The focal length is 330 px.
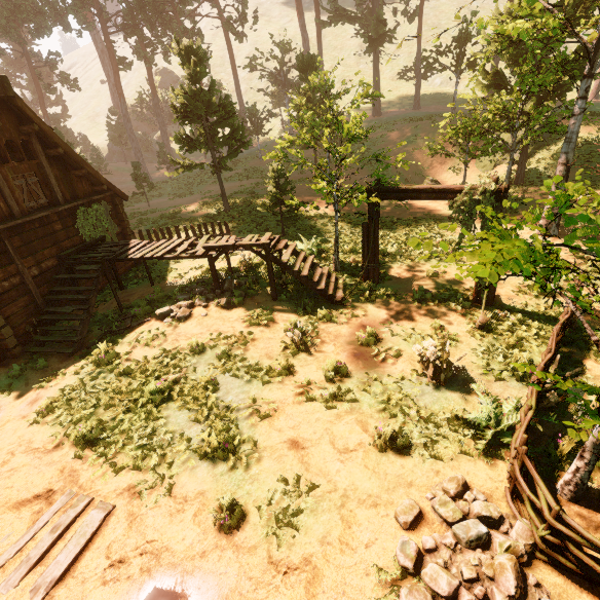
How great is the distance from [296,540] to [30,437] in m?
6.07

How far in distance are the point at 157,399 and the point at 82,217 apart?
10222mm

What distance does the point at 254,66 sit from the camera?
36.9 metres

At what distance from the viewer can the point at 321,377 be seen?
26.5 feet

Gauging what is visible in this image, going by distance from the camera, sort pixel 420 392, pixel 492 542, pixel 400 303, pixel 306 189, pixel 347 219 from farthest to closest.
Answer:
pixel 306 189 > pixel 347 219 > pixel 400 303 > pixel 420 392 > pixel 492 542

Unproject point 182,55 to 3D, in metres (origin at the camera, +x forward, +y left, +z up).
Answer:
(17.27, 6.05, 12.55)

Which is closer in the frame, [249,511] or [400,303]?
[249,511]

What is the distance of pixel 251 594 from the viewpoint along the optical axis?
436 cm

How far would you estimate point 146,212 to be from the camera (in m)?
25.2

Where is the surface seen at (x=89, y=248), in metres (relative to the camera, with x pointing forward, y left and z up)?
(12.70, 8.02, 1.96)

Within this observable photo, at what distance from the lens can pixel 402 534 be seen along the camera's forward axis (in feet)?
15.7

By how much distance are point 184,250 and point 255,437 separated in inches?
291

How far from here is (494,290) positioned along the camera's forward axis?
32.9 feet

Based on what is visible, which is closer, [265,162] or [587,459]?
[587,459]

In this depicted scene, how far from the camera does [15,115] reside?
38.3ft

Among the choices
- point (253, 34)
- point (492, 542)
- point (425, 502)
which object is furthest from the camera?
point (253, 34)

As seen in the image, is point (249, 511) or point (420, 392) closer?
point (249, 511)

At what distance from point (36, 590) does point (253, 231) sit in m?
15.6

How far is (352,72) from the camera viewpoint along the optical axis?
177ft

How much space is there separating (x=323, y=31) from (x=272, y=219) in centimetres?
6708

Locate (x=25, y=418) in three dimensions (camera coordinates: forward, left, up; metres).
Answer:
(7.86, 6.54, -2.84)

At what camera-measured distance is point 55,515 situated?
5.60m

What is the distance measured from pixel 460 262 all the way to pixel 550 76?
316 inches
